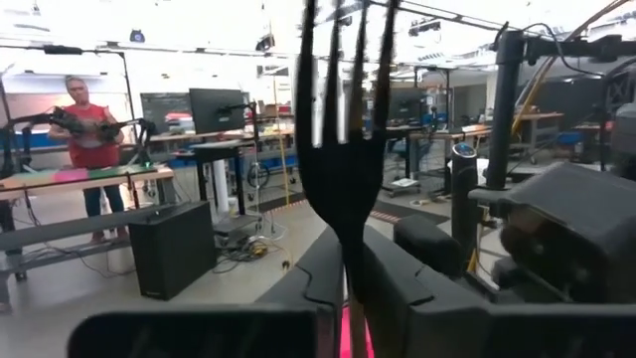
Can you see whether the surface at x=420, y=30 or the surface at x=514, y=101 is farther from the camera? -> surface at x=420, y=30
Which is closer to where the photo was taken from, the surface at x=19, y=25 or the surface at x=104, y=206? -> surface at x=104, y=206
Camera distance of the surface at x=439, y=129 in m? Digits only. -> 4.69
